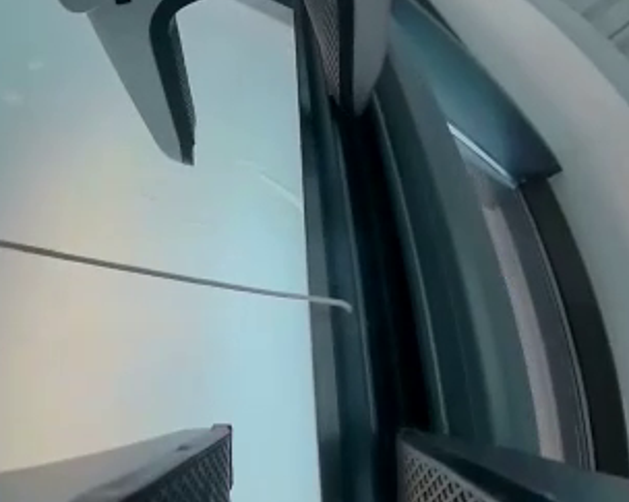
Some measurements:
- Point [52, 151] is less than 300 millimetres from camera, true?
= yes
- Please report the distance between the lens and point [174, 93]. Use mm. Number only.
= 128
- Depth-wise, which is further back, point [222, 234] or point [435, 323]?
= point [222, 234]
- What's the range from the camera to point [466, 480] in mm? Number only.
= 58
- Compare the depth of point [338, 201] and point [458, 288]; which is closer to the camera?
= point [458, 288]
